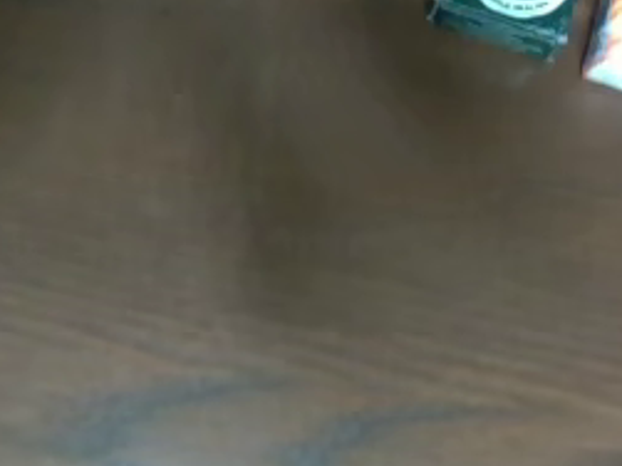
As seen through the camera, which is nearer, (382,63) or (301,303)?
(301,303)

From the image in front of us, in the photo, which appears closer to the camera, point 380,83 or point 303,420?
point 303,420

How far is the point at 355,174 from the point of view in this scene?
0.370 meters

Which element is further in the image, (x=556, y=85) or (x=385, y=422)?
(x=556, y=85)

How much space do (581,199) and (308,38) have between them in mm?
147

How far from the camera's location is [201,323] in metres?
0.352

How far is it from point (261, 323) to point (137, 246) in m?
0.063

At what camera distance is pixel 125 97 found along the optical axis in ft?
1.223

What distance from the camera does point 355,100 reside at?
1.237 ft

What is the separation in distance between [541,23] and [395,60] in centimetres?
6.8

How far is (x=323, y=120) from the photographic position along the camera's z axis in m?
0.375

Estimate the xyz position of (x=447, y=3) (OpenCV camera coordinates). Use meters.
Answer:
(0.063, -0.103, 0.371)

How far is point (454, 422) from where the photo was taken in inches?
13.66

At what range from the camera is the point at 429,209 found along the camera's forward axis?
368 millimetres

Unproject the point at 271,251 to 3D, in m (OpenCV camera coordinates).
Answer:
(-0.017, 0.009, 0.360)

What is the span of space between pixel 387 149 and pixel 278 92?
5.6 centimetres

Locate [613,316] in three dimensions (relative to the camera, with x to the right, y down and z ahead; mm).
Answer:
(140, 38, 360)

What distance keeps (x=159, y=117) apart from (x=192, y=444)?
14.5cm

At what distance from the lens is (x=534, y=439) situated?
346 mm

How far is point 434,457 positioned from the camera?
1.126 feet

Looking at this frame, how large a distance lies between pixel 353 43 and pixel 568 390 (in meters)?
0.188
